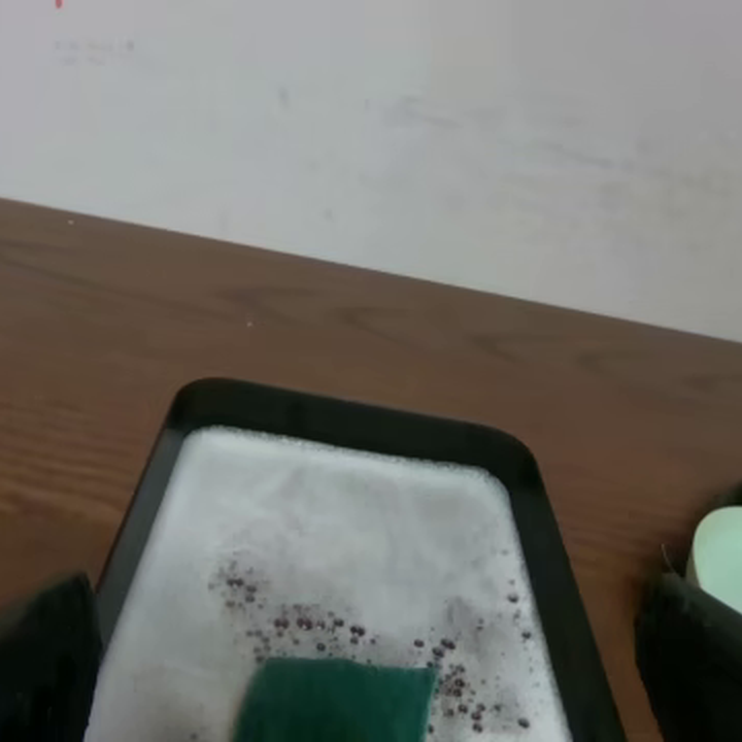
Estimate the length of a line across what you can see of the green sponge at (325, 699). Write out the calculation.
Physical span ~ 6.4 cm
Edges: (246, 699), (429, 699)
Span in pixels = 429 - 246 = 183 px
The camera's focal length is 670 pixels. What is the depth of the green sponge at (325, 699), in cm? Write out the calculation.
Distance from the camera = focal length * physical span / span in pixels = 670 * 6.4 / 183 = 23.4 cm
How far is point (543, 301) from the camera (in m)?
0.638
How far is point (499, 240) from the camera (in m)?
0.599
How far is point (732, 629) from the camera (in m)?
0.075
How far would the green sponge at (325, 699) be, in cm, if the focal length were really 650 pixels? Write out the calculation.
Distance from the camera = focal length * physical span / span in pixels = 650 * 6.4 / 183 = 22.7 cm
